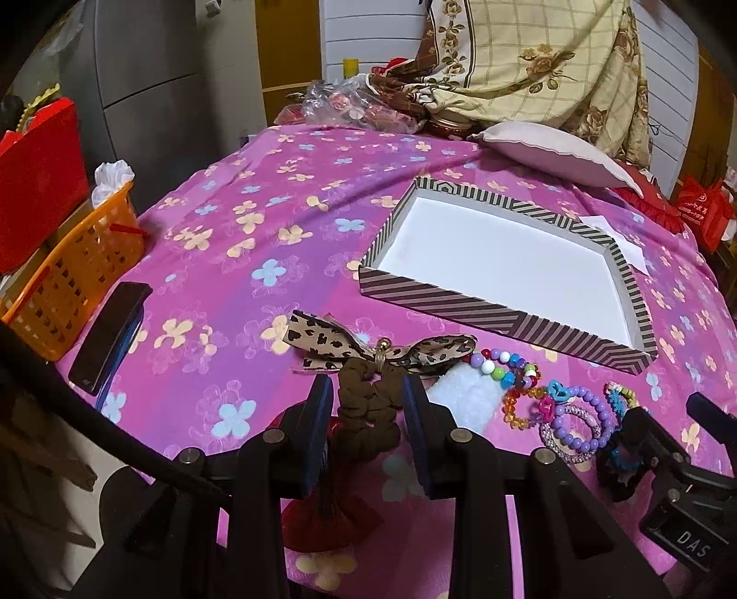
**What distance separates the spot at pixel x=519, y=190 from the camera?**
18.2 inches

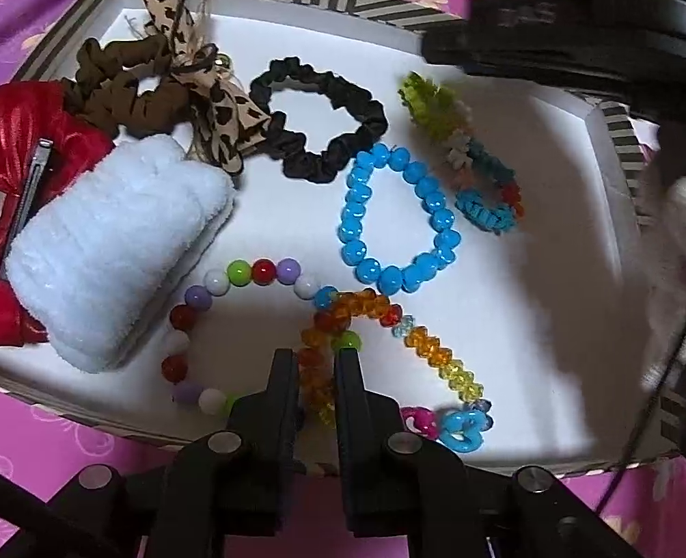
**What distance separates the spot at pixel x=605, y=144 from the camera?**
9.1 inches

